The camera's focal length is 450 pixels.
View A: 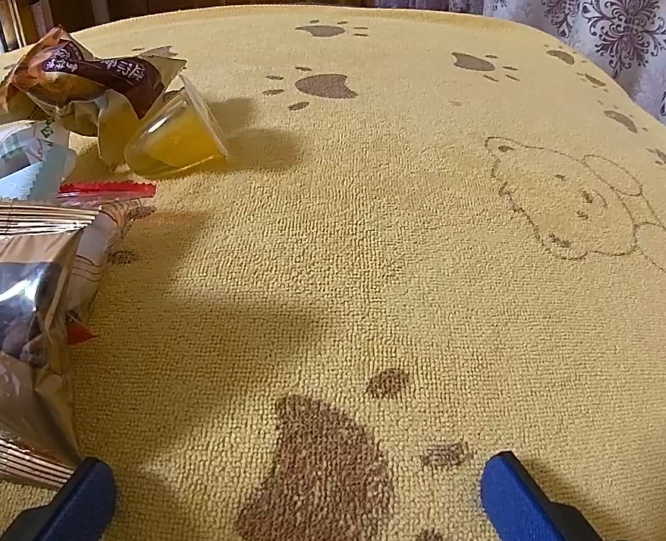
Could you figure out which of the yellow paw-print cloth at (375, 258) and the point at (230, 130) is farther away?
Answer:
the point at (230, 130)
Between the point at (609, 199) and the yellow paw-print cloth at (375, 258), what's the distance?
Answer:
0.143 metres
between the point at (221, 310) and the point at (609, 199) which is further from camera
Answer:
the point at (609, 199)
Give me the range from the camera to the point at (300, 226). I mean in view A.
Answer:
0.174 metres
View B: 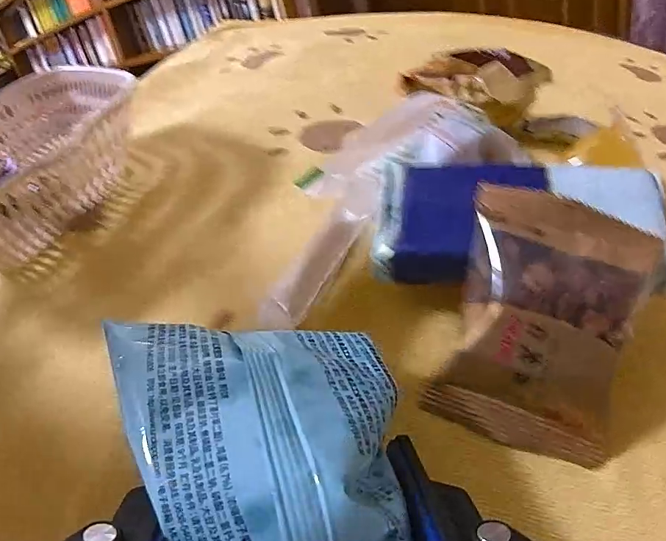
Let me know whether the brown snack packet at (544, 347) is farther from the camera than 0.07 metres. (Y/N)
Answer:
Y
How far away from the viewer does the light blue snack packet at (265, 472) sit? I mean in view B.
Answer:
0.077 metres
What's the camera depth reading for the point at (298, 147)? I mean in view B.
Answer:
0.281 metres
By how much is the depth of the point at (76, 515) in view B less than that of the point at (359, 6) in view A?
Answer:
1.022 metres
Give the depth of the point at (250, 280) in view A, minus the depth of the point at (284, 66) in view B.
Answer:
-0.228 metres
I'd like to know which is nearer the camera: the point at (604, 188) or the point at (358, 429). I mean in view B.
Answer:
the point at (358, 429)
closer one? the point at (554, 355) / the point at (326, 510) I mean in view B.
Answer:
the point at (326, 510)
